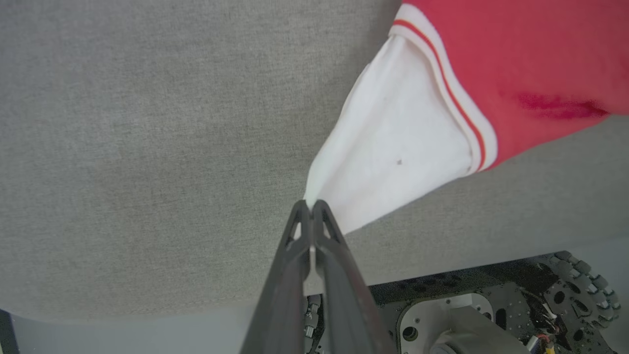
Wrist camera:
Along the camera's viewing axis, point (61, 281) is 0.169 m out.
Along the camera's viewing axis, point (89, 132) is 0.156 m out.
Along the camera's viewing axis, point (379, 57) is 0.143 m out.
Along the camera's viewing axis, point (248, 269) is 0.180 m out.
